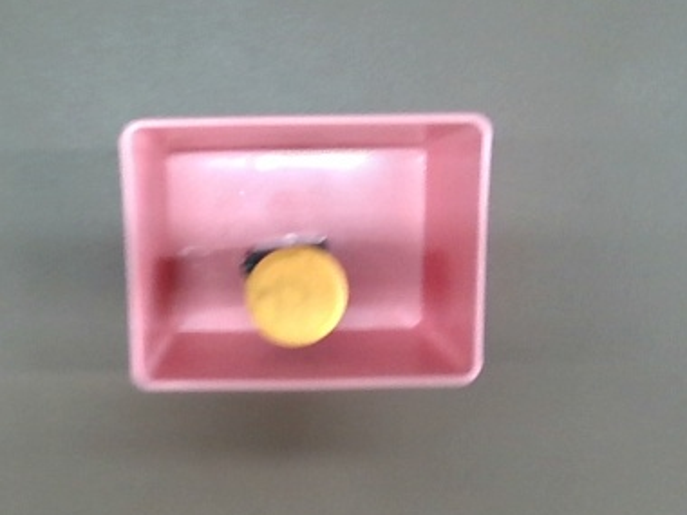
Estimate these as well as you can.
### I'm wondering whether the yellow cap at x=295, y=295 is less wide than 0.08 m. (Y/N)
Y

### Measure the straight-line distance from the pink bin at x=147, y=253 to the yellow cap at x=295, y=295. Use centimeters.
Estimated: 7.0 cm.

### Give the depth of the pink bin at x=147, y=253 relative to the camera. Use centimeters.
Approximately 30.1 cm.

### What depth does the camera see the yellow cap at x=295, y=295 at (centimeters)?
Close to 27.5 cm.

